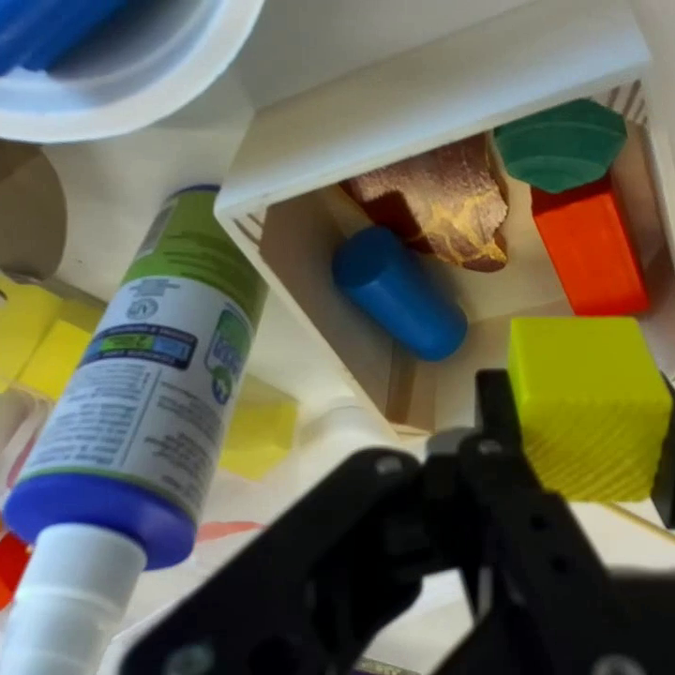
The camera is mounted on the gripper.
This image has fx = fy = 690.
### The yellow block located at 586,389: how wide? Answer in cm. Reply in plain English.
3.2 cm wide.

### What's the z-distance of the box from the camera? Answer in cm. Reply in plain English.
Somewhere near 18.9 cm.

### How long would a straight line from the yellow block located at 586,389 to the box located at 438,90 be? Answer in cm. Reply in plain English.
Roughly 9.6 cm.

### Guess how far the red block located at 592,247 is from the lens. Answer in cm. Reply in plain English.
Around 23.6 cm.

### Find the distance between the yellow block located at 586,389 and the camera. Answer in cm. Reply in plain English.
Close to 14.4 cm.

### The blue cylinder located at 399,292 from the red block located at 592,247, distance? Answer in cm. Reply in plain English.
Estimated: 6.9 cm.

